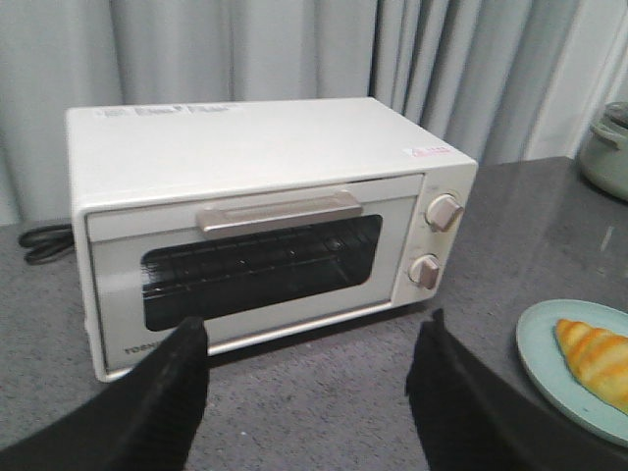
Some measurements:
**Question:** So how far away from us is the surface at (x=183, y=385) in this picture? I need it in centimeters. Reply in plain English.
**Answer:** The surface at (x=183, y=385) sits about 8.6 centimeters away.

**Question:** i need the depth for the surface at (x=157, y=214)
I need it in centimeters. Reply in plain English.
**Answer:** Approximately 35.4 centimeters.

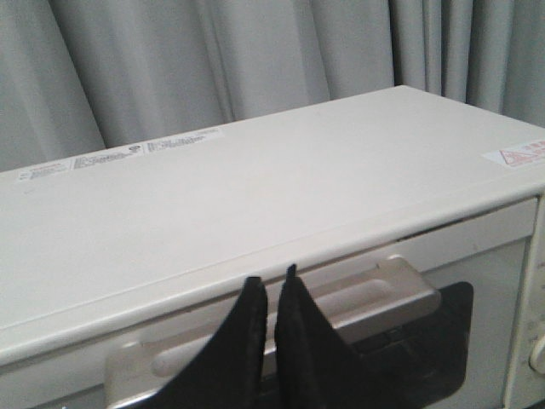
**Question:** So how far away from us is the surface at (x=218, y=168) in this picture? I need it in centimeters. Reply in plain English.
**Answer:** The surface at (x=218, y=168) sits about 27.3 centimeters away.

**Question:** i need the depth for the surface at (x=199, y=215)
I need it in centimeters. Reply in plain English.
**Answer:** Approximately 21.8 centimeters.

